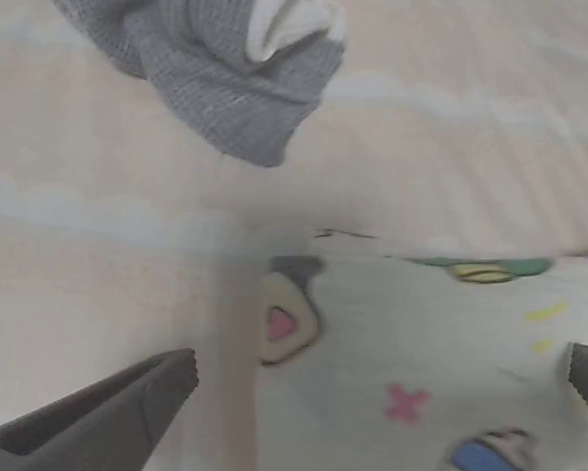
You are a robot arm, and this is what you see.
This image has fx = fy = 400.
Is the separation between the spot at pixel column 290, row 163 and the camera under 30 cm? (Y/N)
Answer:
Y
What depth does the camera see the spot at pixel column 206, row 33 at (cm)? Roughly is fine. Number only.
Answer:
12
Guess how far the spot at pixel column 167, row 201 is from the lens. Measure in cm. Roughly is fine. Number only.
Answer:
14
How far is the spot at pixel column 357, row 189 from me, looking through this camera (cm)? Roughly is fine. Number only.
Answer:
15
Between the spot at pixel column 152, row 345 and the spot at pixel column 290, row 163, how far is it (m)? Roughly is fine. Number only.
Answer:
0.08
